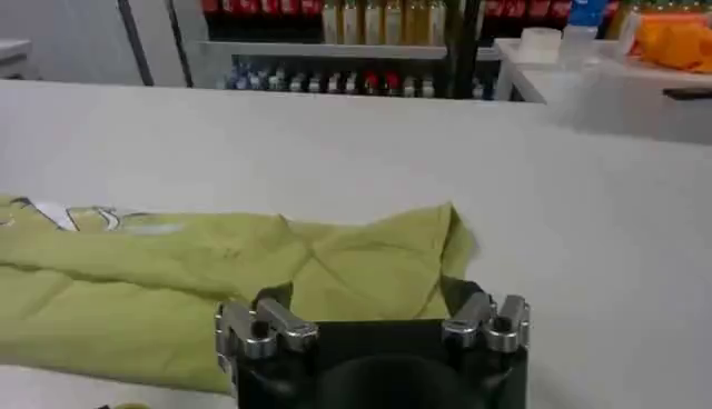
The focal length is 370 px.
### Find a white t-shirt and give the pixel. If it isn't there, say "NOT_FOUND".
NOT_FOUND

